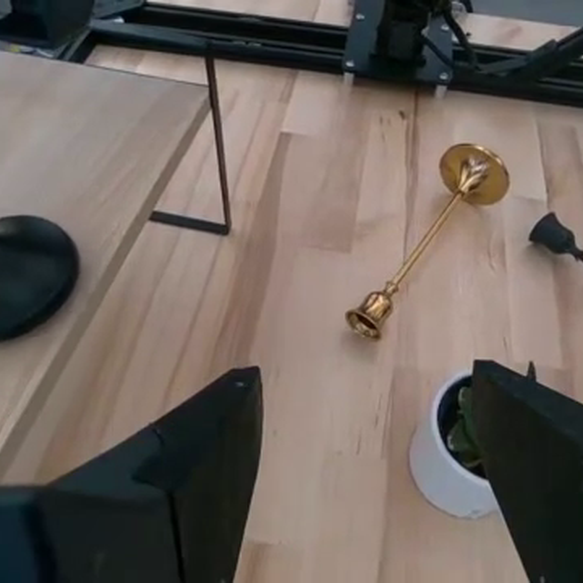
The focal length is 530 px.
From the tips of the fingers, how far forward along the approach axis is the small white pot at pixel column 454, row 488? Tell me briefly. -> 0.16m more.
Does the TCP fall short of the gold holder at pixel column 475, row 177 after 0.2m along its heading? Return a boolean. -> True
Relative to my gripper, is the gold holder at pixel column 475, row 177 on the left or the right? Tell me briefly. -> Right for the gold holder at pixel column 475, row 177.
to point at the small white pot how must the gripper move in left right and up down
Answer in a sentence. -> Shift 0.07m to the right and 0.16m down.
